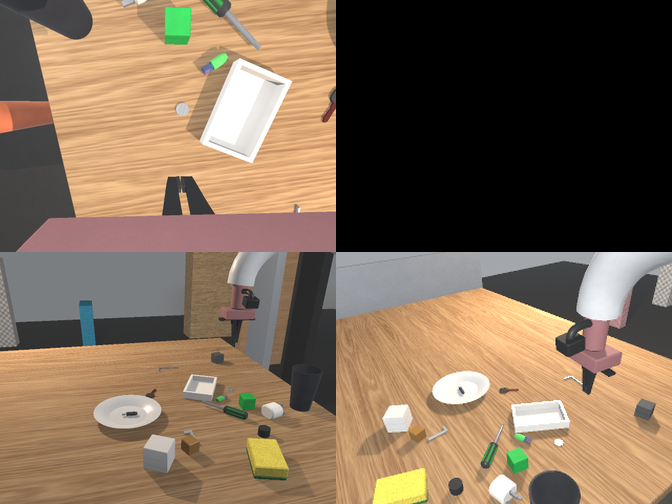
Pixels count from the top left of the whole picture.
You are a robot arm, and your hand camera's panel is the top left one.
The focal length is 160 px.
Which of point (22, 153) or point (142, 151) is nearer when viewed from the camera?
point (142, 151)

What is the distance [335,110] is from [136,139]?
315mm

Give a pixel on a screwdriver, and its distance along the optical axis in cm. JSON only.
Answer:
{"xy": [223, 10], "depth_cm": 20.8}

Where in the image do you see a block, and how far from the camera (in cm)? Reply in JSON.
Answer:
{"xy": [177, 25], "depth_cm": 19.7}

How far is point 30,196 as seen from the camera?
1014 millimetres

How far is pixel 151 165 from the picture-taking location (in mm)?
257

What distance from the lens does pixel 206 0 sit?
211 mm

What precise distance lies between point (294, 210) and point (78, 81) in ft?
1.348

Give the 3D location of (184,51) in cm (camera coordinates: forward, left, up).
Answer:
(23.2, -2.4, 10.8)

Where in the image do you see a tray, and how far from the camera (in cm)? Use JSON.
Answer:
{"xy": [244, 110], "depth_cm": 24.4}

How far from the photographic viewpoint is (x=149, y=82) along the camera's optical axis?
0.780 ft

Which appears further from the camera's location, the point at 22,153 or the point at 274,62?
the point at 22,153

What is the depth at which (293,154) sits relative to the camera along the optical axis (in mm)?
259

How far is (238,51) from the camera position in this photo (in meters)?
0.234

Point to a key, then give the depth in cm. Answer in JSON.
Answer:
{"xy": [331, 107], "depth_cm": 24.6}

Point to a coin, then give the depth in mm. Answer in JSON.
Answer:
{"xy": [182, 109], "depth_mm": 243}

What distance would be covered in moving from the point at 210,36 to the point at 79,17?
17.2 cm

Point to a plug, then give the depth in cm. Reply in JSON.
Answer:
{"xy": [215, 63], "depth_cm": 22.4}

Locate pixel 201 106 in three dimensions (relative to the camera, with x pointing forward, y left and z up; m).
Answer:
(0.245, -0.052, 0.029)

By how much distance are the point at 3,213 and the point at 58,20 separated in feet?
4.751

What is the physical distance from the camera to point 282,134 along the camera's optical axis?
25.4 centimetres

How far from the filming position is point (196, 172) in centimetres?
26.0

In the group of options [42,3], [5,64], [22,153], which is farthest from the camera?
[22,153]
